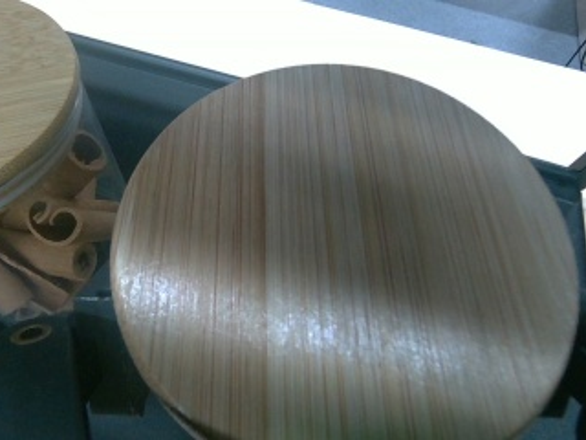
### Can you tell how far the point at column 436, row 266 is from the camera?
53 mm from the camera.

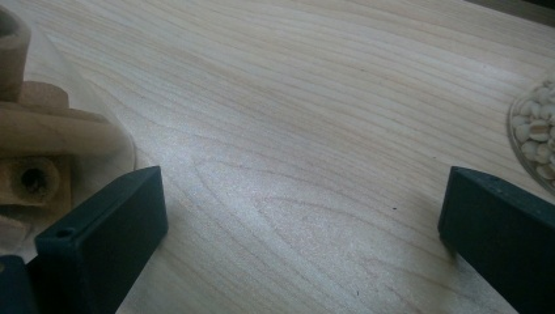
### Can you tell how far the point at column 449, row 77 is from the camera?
125 mm from the camera.

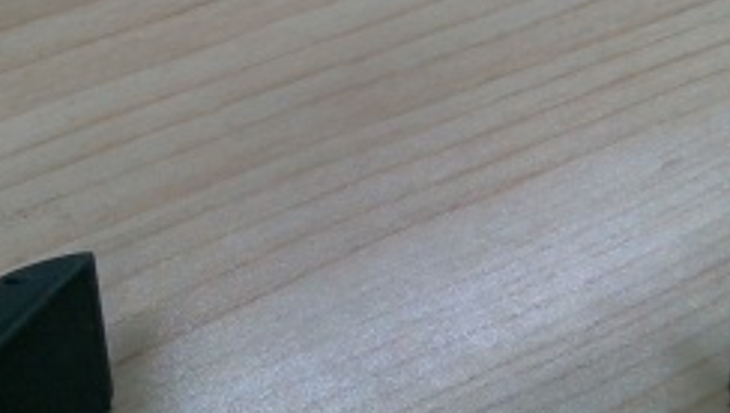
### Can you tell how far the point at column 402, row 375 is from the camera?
100 mm from the camera.

